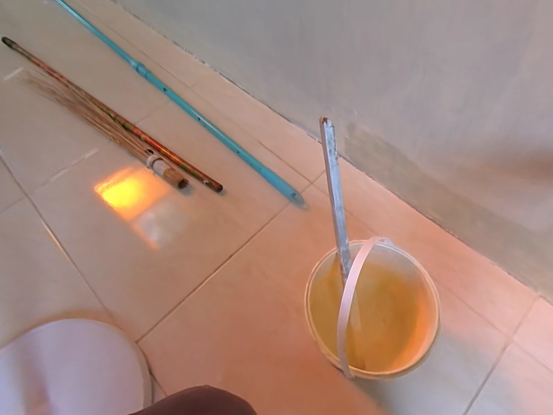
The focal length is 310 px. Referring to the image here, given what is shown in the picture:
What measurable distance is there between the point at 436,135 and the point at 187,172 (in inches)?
22.09

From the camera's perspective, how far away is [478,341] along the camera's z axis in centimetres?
52.7

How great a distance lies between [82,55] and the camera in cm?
102.2

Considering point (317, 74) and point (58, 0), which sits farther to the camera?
point (58, 0)

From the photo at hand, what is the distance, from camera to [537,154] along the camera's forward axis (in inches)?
15.28

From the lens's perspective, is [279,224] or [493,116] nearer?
[493,116]

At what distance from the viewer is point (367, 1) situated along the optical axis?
0.434 meters

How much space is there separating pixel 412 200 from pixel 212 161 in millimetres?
485

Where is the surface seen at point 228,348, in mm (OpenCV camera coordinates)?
(-88, 270, 593)

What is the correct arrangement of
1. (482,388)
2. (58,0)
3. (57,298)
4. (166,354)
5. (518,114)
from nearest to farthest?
(518,114) → (482,388) → (166,354) → (57,298) → (58,0)

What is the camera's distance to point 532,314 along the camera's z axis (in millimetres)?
537

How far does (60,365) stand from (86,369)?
47 millimetres

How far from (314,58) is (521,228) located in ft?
1.617

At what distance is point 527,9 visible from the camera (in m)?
0.297

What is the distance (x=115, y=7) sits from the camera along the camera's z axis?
4.024ft

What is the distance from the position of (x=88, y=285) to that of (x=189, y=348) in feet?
0.902

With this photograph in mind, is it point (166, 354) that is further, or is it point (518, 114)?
point (166, 354)

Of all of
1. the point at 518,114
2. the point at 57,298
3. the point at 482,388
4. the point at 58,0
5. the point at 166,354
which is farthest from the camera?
the point at 58,0

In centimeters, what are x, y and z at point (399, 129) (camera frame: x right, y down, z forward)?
(22.8, -14.4, 54.8)

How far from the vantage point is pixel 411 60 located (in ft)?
1.432

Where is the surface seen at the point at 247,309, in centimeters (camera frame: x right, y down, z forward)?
(-5.5, 20.5, 62.1)

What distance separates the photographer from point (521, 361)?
506 mm

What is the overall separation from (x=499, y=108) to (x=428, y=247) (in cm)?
31.3
